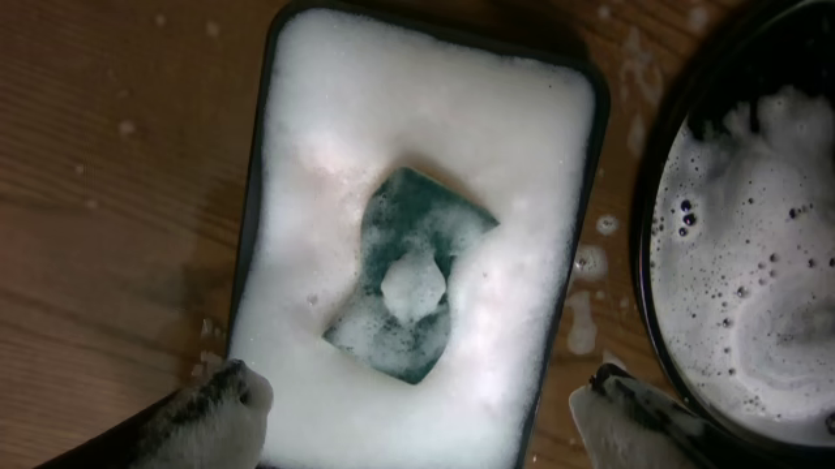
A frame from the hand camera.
Prompt: gripper-frame offset to the white foam-filled dish at x=389, y=98? In centimetres, please. Tell me briefly.
Response: You'd move 1.7 centimetres left, 3.8 centimetres up and 17.0 centimetres forward.

Prompt: How far is the foamy sponge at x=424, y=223 in front of your fingers, counting only the direction they point? In centimetres, please. Tell me briefly.
Response: 15.0 centimetres more.

Prompt: how far is the foamy sponge off the gripper centerline, left or right? In centimetres, please. Tell me briefly.
Response: Roughly 0.2 centimetres right.

